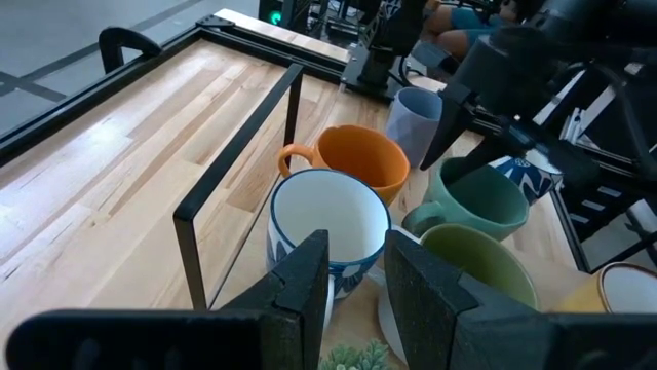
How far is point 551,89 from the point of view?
0.854 feet

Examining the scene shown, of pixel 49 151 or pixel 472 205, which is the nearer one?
pixel 472 205

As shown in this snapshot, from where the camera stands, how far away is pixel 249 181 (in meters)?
0.439

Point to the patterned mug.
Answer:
[333,230]

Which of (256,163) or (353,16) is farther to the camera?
(353,16)

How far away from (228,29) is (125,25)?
91.02 inches

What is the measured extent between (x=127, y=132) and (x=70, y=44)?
2.298 meters

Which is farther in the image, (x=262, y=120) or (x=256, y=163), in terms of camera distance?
(x=256, y=163)

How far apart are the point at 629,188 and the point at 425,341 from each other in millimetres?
838

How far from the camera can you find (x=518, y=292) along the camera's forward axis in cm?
25.5

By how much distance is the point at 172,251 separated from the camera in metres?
0.344

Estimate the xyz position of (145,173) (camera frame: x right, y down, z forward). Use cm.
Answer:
(-22.8, -1.8, 40.7)

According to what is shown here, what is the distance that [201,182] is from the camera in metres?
0.182

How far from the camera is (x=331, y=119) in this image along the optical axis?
1.933ft

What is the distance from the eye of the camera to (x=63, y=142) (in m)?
0.409

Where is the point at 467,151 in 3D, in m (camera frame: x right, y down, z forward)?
(0.256, -0.068, 0.621)

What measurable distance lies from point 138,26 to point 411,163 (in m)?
2.733

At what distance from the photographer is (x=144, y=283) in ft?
1.032
